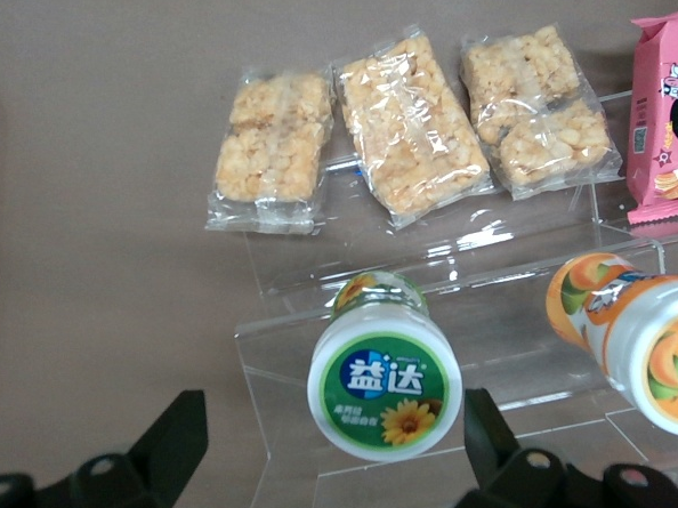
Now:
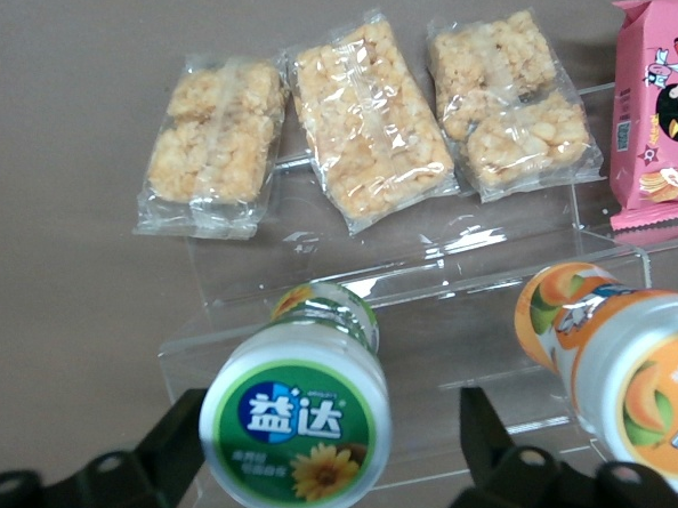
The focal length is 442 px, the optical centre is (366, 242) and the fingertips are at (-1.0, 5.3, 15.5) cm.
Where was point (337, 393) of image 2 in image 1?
[420, 358]
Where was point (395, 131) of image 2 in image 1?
[436, 137]
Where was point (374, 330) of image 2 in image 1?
[428, 312]
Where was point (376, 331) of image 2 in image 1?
[429, 313]
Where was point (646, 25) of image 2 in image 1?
[662, 43]
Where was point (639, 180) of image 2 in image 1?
[654, 180]
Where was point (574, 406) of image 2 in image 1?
[604, 371]
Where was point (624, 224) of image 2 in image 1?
[640, 218]
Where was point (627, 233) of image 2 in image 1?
[642, 226]
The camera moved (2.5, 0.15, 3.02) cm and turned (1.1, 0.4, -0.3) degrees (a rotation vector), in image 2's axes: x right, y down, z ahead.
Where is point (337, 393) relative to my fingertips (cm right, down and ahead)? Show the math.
Same point in image 1: (420, 358)
Lens distortion: small
Without the rotation = (420, 358) rotated by (-1.1, -0.4, 0.3) degrees = (417, 367)
Disparity in x = 417 - 337 = 80 px
Pixels from centre = 417 - 366 = 51 px
Depth = (focal length × move right - pixels from centre × move ahead) / disparity = (442 × 2.5 - 51 × 3.02) / 80 = (1105 - 154.02) / 80 = 950.98 / 80 = 11.9 cm
Right of the camera = (x - centre x) × depth / focal length = (337 - 366) × 11.9 / 442 = -0.8 cm
Down from the camera = (y - centre y) × depth / focal length = (393 - 242) × 11.9 / 442 = 4.1 cm
From the fingertips = (right, down, depth) - fingertips = (-0.8, 4.1, 11.9) - (-1.0, 5.3, 15.5) = (0.2, -1.2, -3.6) cm
If I closed now, would that point be between the fingertips? maybe
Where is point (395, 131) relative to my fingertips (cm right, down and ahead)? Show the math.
Same point in image 1: (436, 137)
Lens distortion: small
Without the rotation = (436, 137) rotated by (-1.1, -0.4, 0.3) degrees = (433, 146)
Disparity in x = 433 - 395 = 38 px
Pixels from centre = 433 - 366 = 67 px
Depth = (focal length × move right - pixels from centre × move ahead) / disparity = (442 × 2.5 - 67 × 3.02) / 38 = (1105 - 202.34) / 38 = 902.66 / 38 = 23.8 cm
Right of the camera = (x - centre x) × depth / focal length = (395 - 366) × 23.8 / 442 = 1.6 cm
Down from the camera = (y - centre y) × depth / focal length = (131 - 242) × 23.8 / 442 = -6.0 cm
From the fingertips = (right, down, depth) - fingertips = (1.6, -6.0, 23.8) - (-1.0, 5.3, 15.5) = (2.6, -11.3, 8.3) cm
If I closed now, would that point be between the fingertips? no
